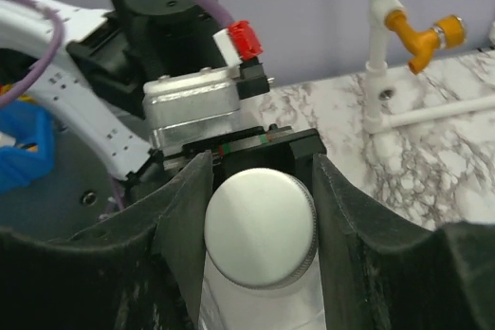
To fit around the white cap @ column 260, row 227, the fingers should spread 0.036 m.
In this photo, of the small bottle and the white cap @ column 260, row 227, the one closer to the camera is the white cap.
